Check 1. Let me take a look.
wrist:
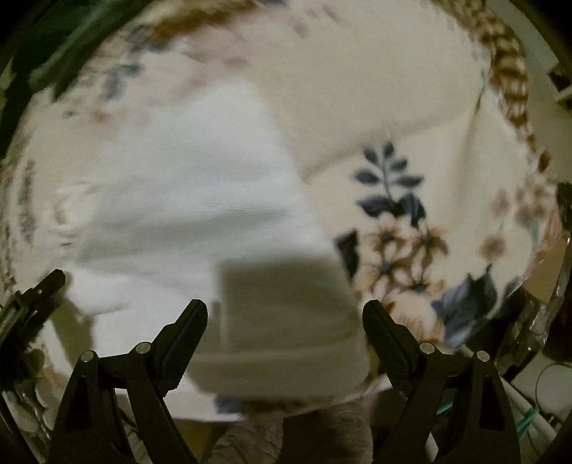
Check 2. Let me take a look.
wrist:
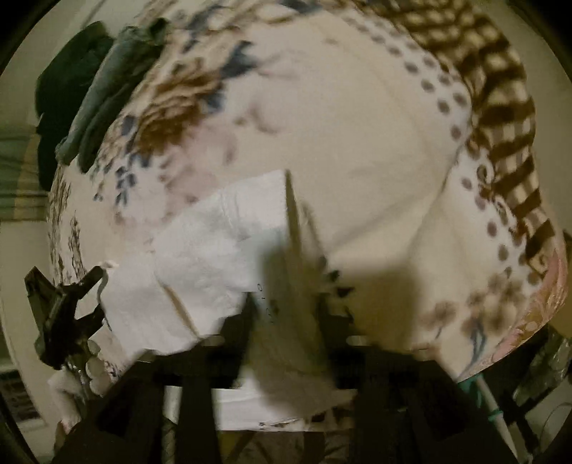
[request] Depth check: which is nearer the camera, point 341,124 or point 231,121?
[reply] Point 341,124
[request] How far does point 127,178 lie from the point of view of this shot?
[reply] 25.3 centimeters
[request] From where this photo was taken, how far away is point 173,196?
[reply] 21.2 centimeters
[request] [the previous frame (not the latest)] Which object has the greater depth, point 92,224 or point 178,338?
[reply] Point 92,224
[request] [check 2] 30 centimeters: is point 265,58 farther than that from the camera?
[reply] No
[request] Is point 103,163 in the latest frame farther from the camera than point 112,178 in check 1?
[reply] Yes
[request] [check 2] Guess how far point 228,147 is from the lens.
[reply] 18.3 centimeters
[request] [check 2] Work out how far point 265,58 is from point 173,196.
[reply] 17.3 centimeters
